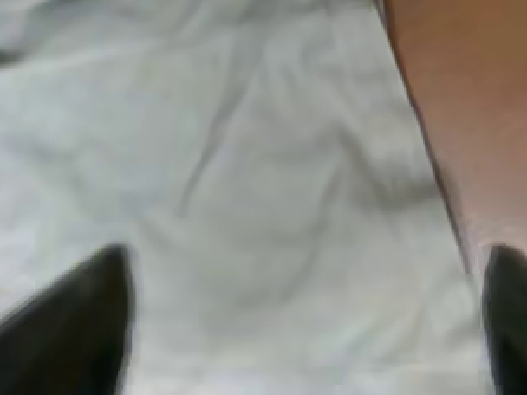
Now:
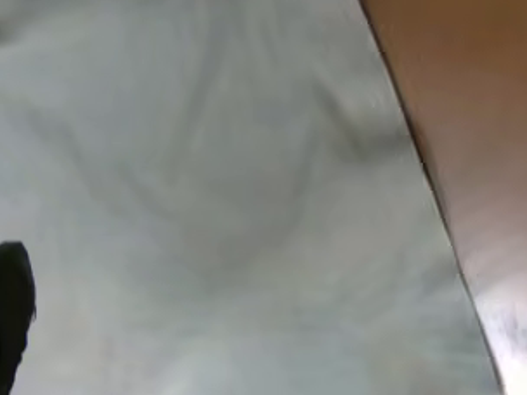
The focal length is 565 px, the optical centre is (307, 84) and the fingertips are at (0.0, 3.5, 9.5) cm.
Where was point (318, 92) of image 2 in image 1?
[341, 134]
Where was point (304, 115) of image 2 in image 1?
[325, 158]
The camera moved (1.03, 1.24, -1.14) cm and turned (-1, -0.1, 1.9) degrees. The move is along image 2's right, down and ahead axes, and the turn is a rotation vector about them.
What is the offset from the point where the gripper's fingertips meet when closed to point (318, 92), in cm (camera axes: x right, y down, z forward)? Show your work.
Match in image 1: (341, 134)
Lens distortion: small
With the camera's turn undone = (341, 134) rotated by (1, 0.1, -1.9) degrees = (343, 123)
Parallax in y = 123 − 92 = 31 px
Pixels from centre = 123 − 84 = 39 px
Depth = (focal length × move down − pixels from centre × move ahead) ÷ parallax = (565 × 1.24 − 39 × (-1.14)) ÷ 31 = (700.6 − (-44.46)) ÷ 31 = 745.06 ÷ 31 = 24.0 cm
Right of the camera = (x − centre x) × depth ÷ focal length = (318 − 307) × 24.0 ÷ 565 = 0.5 cm
Down from the camera = (y − centre y) × depth ÷ focal length = (92 − 84) × 24.0 ÷ 565 = 0.3 cm
From the fingertips = (right, down, depth) − fingertips = (0.5, 0.3, 24.0) − (0.0, 3.5, 9.5) = (0.5, -3.2, 14.5) cm
Would the fingertips close on that exact spot? no
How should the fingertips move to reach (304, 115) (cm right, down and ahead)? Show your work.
Match in image 1: (325, 158)
Lens distortion: small
With the camera's turn undone = (325, 158) rotated by (1, 0.1, -1.9) degrees = (328, 147)
Parallax in y = 147 − 115 = 32 px
Pixels from centre = 147 − 84 = 63 px
Depth = (focal length × move down − pixels from centre × move ahead) ÷ parallax = (565 × 1.24 − 63 × (-1.14)) ÷ 32 = (700.6 − (-71.82)) ÷ 32 = 772.42 ÷ 32 = 24.1 cm
Right of the camera = (x − centre x) × depth ÷ focal length = (304 − 307) × 24.1 ÷ 565 = -0.1 cm
Down from the camera = (y − centre y) × depth ÷ focal length = (115 − 84) × 24.1 ÷ 565 = 1.3 cm
From the fingertips = (right, down, depth) − fingertips = (-0.1, 1.3, 24.1) − (0.0, 3.5, 9.5) = (-0.1, -2.2, 14.6) cm
Would the fingertips close on that exact spot? no
